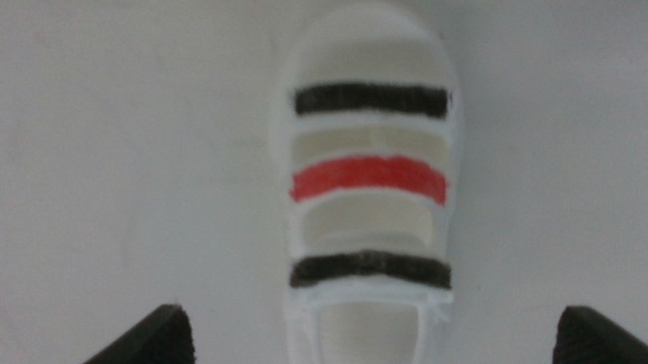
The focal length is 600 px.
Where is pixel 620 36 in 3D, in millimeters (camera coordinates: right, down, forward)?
(90, -44, 182)

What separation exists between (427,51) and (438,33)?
0.016 m

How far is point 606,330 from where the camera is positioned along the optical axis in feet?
0.335

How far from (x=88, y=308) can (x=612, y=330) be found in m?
0.158

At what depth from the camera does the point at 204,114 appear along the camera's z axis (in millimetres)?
187

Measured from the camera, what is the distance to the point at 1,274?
0.196 m

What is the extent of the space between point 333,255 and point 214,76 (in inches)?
2.73

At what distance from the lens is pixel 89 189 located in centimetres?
19.1

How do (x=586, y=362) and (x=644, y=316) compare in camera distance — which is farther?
(x=644, y=316)

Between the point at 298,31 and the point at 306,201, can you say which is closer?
the point at 306,201

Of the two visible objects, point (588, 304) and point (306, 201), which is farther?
point (588, 304)

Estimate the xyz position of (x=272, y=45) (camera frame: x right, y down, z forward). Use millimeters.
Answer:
(-16, -42, 184)

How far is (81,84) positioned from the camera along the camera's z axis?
0.614ft

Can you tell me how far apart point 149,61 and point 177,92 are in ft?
0.040

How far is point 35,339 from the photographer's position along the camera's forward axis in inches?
7.82

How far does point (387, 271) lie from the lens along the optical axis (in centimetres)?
15.5

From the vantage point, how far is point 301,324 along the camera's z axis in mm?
167
